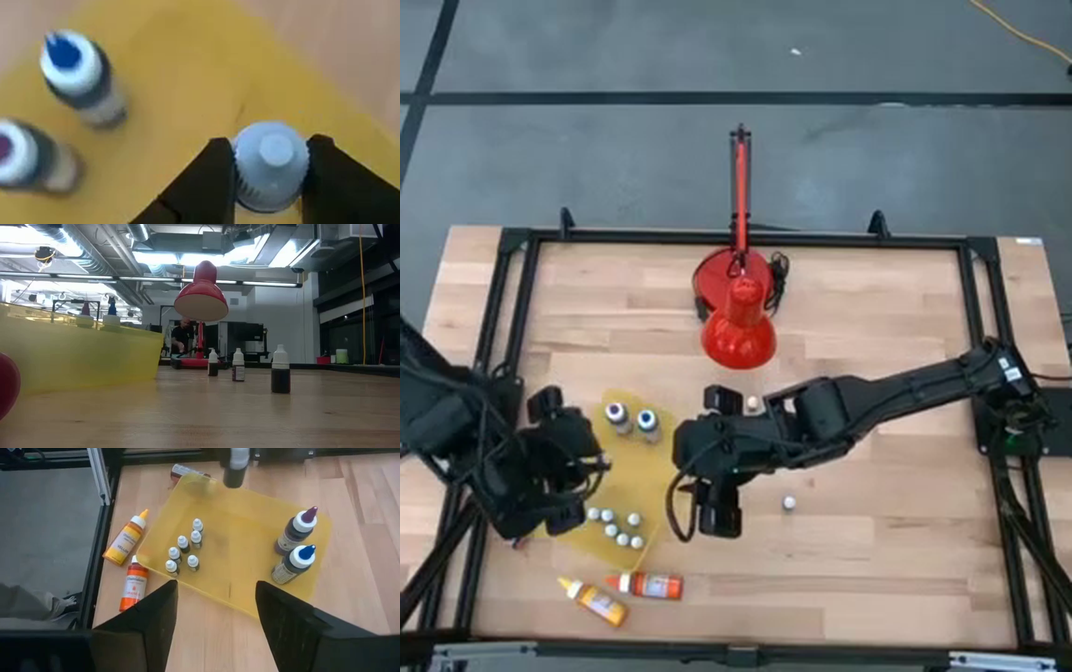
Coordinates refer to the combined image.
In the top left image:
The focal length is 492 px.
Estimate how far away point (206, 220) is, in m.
0.068
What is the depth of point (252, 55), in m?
0.345
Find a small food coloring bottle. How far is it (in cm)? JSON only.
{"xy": [268, 167], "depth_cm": 9.2}
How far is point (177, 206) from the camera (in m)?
0.072
